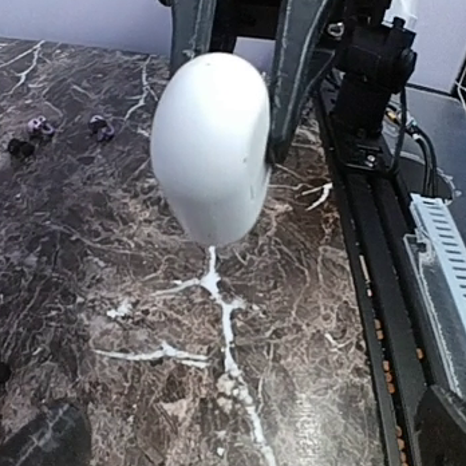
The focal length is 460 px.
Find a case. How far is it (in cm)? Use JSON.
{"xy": [214, 145], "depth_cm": 9.9}
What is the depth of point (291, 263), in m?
0.358
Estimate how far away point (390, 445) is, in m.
0.240
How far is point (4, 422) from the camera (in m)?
0.208
